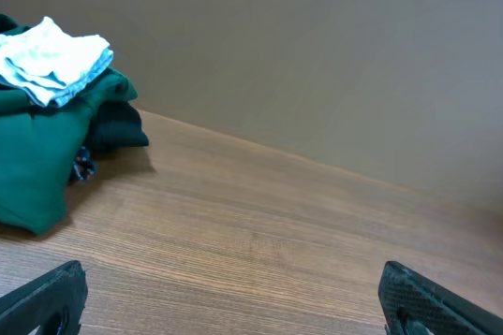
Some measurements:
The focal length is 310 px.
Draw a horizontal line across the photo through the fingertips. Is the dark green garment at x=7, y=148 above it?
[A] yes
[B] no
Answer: [A]
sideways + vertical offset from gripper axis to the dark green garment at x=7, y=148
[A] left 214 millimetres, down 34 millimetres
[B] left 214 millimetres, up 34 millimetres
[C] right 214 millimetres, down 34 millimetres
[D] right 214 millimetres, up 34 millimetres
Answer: [A]
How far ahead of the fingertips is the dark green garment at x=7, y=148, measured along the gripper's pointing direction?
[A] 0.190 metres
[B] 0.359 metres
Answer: [A]
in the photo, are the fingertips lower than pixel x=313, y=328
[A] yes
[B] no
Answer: [B]
